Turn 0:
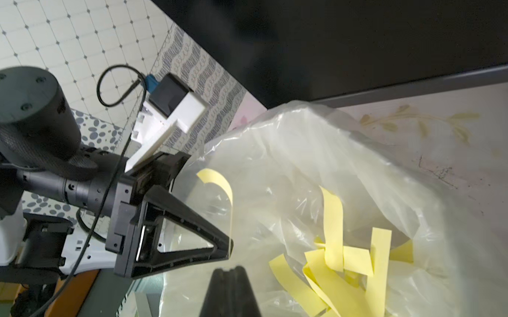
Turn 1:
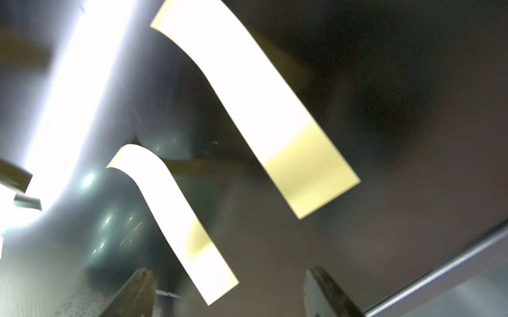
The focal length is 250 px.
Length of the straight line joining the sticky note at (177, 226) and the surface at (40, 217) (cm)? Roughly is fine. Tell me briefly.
Around 10 centimeters, point to point.
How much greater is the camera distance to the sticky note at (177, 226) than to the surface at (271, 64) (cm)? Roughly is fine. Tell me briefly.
Just about 3 centimeters.
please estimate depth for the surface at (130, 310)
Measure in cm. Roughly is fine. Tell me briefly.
Somewhere near 7 centimeters.
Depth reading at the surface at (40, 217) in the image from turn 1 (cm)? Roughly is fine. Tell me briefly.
Depth: 14 centimeters.
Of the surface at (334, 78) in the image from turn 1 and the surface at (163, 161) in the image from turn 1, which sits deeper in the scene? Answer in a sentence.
The surface at (163, 161) in the image from turn 1 is further away.
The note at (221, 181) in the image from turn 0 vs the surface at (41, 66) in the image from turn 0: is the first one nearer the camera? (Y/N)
Y
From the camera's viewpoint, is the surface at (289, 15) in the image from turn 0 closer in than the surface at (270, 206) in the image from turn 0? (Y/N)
Y
